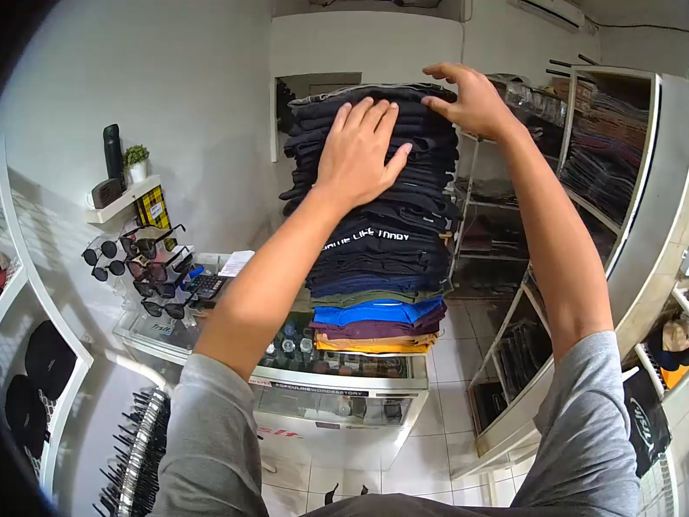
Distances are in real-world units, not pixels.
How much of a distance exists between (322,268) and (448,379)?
1576mm

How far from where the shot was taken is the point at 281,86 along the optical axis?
5.963 feet

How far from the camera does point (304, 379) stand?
0.55 m

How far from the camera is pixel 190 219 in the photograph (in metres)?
1.11

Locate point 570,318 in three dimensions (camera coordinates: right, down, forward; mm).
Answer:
(222, 61, 187)

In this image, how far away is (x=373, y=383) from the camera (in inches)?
21.24

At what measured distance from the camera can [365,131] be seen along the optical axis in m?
0.30

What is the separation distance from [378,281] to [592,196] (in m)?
0.72

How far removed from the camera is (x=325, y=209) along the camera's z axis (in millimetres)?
306

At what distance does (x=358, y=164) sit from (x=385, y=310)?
1.003 feet

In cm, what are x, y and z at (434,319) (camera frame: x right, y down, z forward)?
(18.0, 12.5, 50.8)

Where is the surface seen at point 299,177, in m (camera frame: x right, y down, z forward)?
(-0.074, -0.128, 0.409)

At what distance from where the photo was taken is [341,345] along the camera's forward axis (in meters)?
0.58

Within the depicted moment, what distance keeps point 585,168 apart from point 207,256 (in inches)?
55.90

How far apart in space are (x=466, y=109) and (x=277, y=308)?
330 mm

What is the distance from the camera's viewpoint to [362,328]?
0.53 m

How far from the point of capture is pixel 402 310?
20.27 inches

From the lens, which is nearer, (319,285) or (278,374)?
(319,285)

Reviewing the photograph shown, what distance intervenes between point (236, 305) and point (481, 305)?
241.2 centimetres
